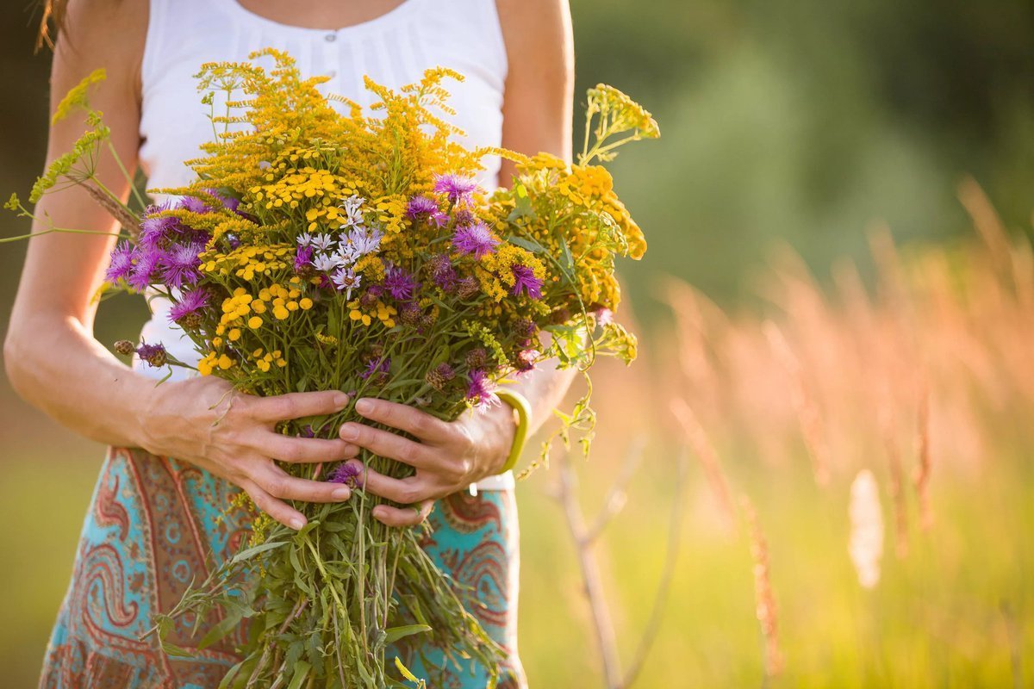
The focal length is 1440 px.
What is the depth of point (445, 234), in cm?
103.0
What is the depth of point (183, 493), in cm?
119.4
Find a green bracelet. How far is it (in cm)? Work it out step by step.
Location: (521, 425)
Endpoints: (512, 468), (517, 392)
Apparent size = √((517 - 512)² + (468 - 392)²) = 76 px
Physical size ≈ 6.3 cm
Distance from the camera = focal length × physical size / apparent size = 1440 × 6.3 / 76 = 119.4 cm
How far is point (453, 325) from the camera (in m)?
1.06
